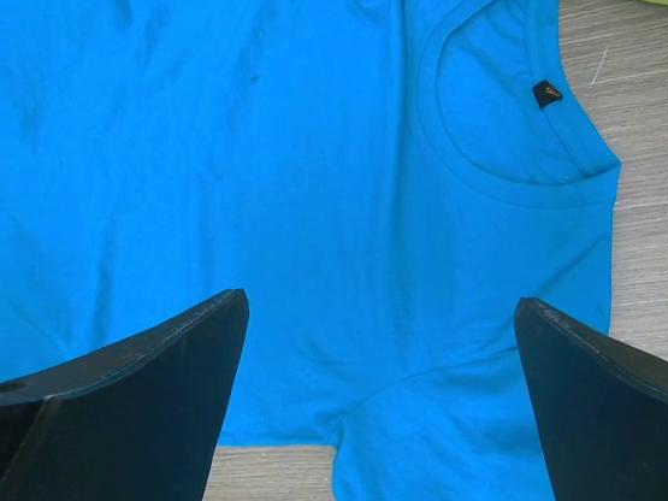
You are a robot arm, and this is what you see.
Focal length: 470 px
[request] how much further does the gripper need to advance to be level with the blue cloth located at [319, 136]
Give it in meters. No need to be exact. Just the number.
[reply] 0.22
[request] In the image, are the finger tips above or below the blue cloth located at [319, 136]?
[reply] below
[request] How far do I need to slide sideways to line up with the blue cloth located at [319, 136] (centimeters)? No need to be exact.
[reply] left: 5
